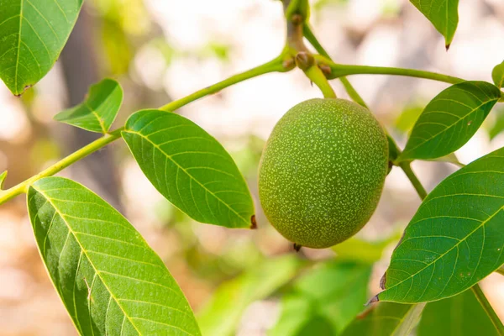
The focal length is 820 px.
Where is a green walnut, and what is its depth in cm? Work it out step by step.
Location: (322, 171)
Endpoints: (297, 245), (346, 101)
Size in the image = √((346 − 297)² + (245 − 101)²) = 152 px
Physical size ≈ 5.0 cm
Depth = focal length × physical size / size in the image = 820 × 5.0 / 152 = 27.0 cm
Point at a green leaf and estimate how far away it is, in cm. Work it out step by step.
Location: (189, 169)
Endpoints: (132, 115), (254, 226)
Size in the image = √((254 − 132)² + (226 − 115)²) = 165 px
Physical size ≈ 5.4 cm
Depth = focal length × physical size / size in the image = 820 × 5.4 / 165 = 26.8 cm
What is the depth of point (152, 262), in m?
0.244
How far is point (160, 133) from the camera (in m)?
0.266
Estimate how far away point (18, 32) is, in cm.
24.5
